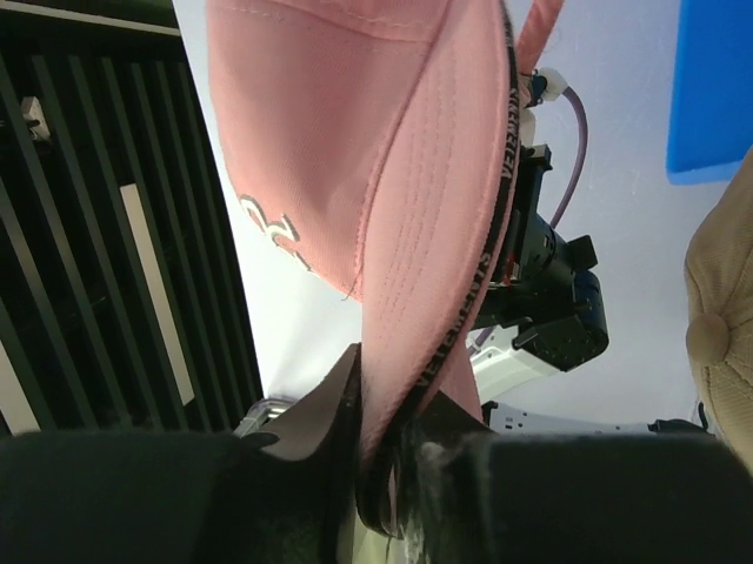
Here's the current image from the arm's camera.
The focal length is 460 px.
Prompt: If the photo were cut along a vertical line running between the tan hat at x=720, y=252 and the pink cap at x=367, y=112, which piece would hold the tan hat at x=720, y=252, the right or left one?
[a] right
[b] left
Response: [a]

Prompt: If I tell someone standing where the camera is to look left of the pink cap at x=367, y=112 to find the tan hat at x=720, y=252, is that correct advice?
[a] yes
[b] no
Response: [b]

